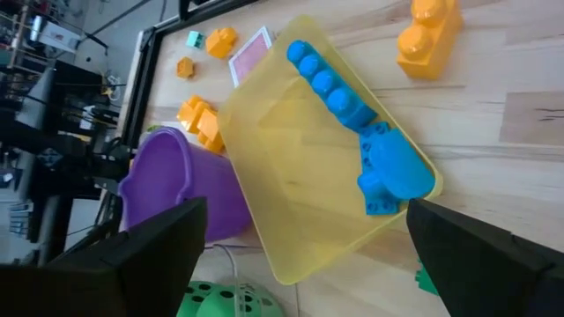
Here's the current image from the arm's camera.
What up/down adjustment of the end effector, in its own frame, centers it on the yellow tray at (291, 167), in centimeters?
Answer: 9.1 cm down.
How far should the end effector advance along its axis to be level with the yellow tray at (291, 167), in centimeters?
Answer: Approximately 26.5 cm.
